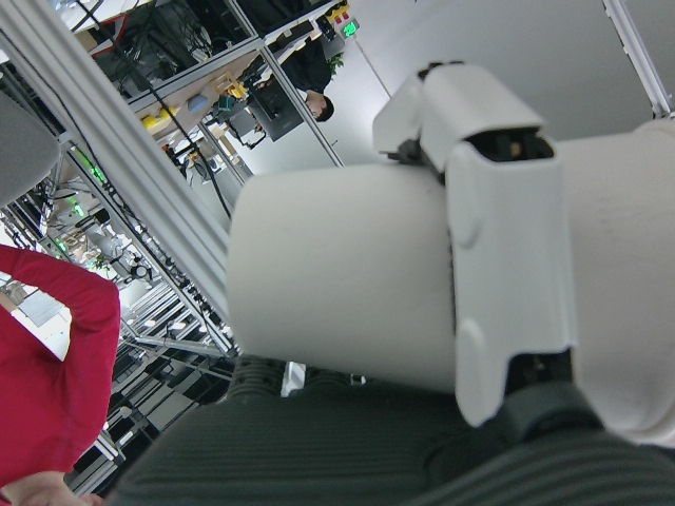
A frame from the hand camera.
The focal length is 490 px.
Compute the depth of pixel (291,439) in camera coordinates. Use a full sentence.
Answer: From where the picture was taken, pixel (291,439) is about 10.0 cm away.
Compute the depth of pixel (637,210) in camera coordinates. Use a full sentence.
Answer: From where the picture was taken, pixel (637,210) is about 10.1 cm away.
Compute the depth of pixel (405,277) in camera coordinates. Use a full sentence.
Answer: From where the picture was taken, pixel (405,277) is about 10.9 cm away.
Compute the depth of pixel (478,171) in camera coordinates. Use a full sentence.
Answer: From where the picture was taken, pixel (478,171) is about 8.1 cm away.
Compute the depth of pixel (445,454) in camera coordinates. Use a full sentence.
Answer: From where the picture was taken, pixel (445,454) is about 9.6 cm away.
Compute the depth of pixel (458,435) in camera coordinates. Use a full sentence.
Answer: From where the picture was taken, pixel (458,435) is about 10.2 cm away.
